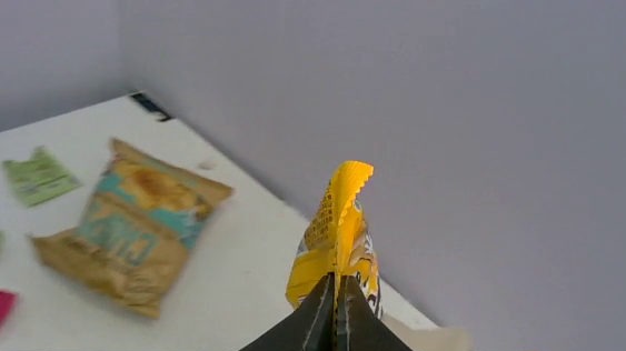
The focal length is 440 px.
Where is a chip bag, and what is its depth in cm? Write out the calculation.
Pixel: (149, 208)
Opposite edges: (89, 286), (163, 162)
Apparent size = sqrt((163 - 89)^2 + (286 - 162)^2) = 144 px
Physical size: about 22.6 cm
Distance = focal length * physical size / apparent size = 440 * 22.6 / 144 = 69.1 cm
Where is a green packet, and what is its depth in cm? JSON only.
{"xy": [38, 180], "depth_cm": 72.1}
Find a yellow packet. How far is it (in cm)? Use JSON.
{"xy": [337, 242], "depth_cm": 14.7}
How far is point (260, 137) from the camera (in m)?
0.822
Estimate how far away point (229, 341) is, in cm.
64.2
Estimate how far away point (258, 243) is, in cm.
77.8
